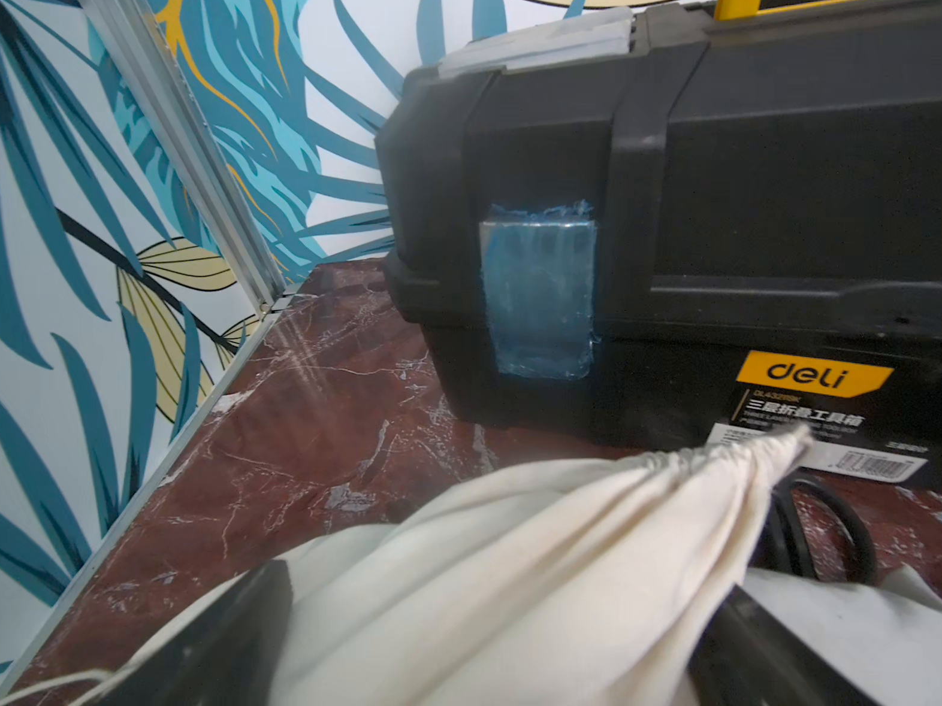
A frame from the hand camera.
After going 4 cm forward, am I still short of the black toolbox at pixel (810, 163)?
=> yes
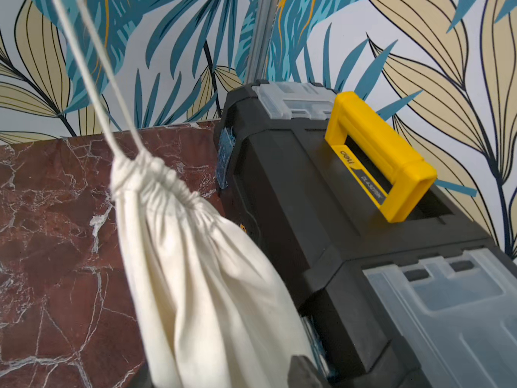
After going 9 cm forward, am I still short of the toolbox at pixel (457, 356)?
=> no
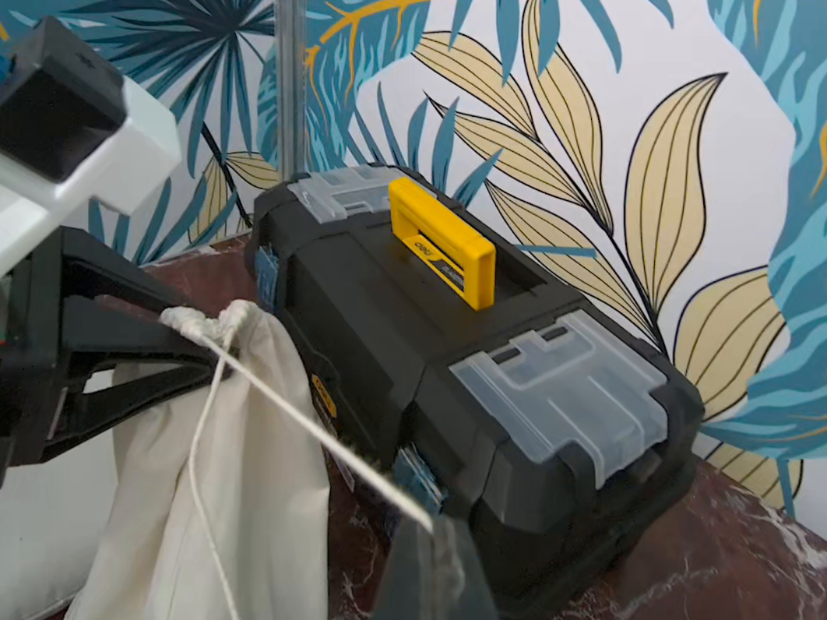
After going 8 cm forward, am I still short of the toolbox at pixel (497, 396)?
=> yes
